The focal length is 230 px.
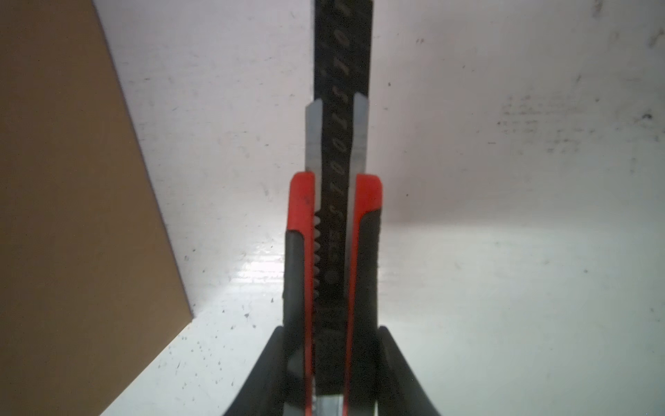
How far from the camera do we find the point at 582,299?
0.468 ft

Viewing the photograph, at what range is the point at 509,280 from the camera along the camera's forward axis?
0.146m

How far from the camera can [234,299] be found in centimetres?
17.5

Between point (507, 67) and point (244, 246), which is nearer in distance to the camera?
point (507, 67)

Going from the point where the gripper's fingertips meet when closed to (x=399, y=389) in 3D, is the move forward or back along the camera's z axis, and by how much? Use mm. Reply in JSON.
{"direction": "back", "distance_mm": 39}

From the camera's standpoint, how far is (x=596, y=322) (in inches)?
5.69

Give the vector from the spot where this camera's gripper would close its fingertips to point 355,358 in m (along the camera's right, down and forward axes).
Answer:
(0.008, -0.006, -0.022)

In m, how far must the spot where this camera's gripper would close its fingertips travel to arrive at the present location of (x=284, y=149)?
0.101

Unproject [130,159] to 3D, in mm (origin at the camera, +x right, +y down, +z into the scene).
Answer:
(-130, -27, 151)

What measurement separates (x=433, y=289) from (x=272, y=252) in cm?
11.0

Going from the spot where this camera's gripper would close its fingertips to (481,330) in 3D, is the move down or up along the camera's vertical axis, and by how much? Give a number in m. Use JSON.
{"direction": "down", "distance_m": 0.028}

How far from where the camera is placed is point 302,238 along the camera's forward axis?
0.226ft

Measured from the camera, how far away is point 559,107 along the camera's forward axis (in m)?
0.123

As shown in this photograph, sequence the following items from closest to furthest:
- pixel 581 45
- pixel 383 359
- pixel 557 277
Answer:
1. pixel 383 359
2. pixel 581 45
3. pixel 557 277

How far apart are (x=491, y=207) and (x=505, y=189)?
0.039ft

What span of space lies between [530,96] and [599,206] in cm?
7.1

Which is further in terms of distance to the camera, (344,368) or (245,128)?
(245,128)

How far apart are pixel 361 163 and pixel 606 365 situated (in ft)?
0.705

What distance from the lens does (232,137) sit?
148mm

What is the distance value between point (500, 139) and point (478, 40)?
0.166 feet

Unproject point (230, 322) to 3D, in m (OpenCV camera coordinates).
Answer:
(-0.078, 0.085, 0.180)

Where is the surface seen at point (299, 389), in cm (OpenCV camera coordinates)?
(-0.9, 4.8, 6.4)

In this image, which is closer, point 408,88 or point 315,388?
point 315,388

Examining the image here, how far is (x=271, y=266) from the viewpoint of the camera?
16.5 cm

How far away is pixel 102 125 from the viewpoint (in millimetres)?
138

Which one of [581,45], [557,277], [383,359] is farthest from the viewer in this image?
[557,277]

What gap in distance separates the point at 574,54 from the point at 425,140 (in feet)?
0.262
